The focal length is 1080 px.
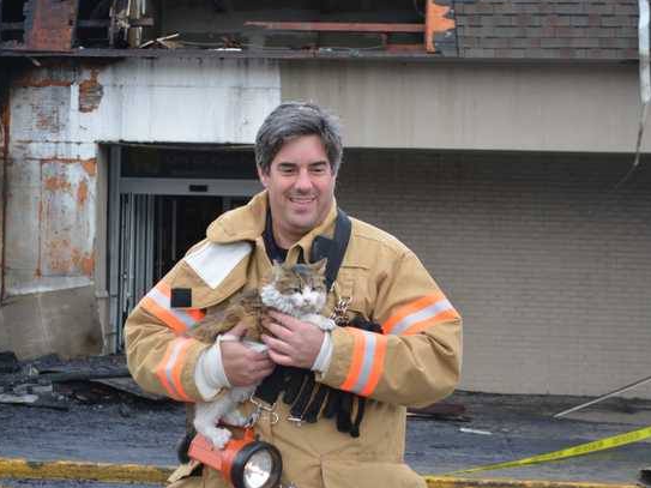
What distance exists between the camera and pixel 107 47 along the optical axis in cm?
1374

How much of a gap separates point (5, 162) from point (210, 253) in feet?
36.9

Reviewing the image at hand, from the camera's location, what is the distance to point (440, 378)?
2776mm

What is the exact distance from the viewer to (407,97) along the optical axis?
44.0 ft

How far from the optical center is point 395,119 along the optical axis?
44.2 feet

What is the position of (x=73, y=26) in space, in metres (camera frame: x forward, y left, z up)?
(13.22, 3.10, 2.67)

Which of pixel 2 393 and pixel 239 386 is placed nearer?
pixel 239 386

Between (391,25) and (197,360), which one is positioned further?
(391,25)

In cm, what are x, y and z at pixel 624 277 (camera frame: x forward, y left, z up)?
(1500, -410, -46)

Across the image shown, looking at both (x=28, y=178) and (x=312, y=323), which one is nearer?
(x=312, y=323)

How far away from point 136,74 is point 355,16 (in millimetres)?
3691

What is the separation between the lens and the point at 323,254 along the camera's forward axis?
9.34ft

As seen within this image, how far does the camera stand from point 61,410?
36.4 ft

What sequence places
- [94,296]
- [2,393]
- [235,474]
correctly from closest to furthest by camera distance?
1. [235,474]
2. [2,393]
3. [94,296]

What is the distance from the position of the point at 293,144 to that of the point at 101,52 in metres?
10.8

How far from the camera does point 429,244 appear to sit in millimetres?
15045

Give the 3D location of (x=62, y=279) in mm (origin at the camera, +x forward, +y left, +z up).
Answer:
(13514, 3301, -452)

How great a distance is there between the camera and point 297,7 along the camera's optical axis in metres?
15.5

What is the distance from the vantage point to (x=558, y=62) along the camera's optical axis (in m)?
13.2

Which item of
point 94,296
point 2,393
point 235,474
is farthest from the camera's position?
point 94,296

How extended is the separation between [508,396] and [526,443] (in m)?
4.00

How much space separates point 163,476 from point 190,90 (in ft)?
20.5

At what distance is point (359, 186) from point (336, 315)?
1221cm
